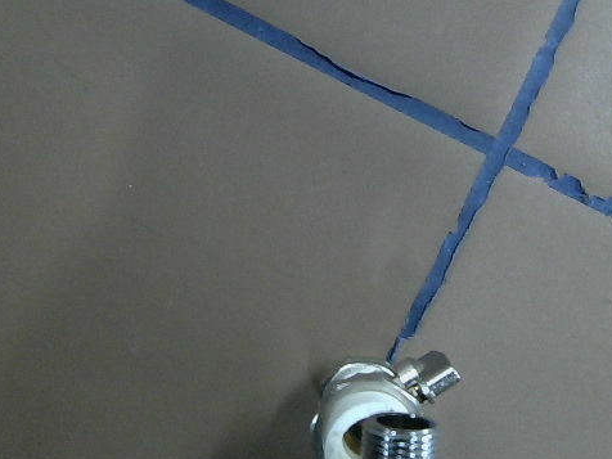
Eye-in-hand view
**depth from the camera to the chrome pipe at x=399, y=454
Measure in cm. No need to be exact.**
About 16 cm.

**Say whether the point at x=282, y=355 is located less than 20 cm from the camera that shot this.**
No.

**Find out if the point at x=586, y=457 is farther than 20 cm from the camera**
Yes.

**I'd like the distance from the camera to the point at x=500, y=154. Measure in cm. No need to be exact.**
About 29 cm.

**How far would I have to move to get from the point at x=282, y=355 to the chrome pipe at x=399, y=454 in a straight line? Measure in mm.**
About 137 mm.

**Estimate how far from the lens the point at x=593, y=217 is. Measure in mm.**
About 288 mm.

